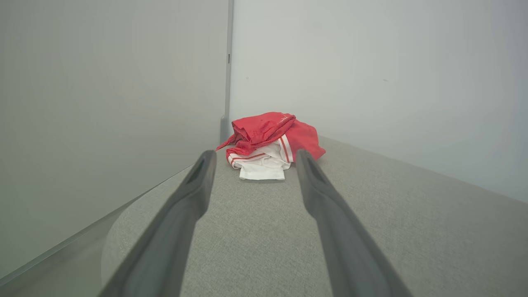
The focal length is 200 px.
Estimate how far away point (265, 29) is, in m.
0.761
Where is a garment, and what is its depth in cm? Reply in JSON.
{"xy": [270, 135], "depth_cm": 38.4}
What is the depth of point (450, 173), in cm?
59.1
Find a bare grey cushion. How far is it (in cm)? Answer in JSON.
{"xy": [446, 227], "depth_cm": 28.5}
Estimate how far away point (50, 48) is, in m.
0.395
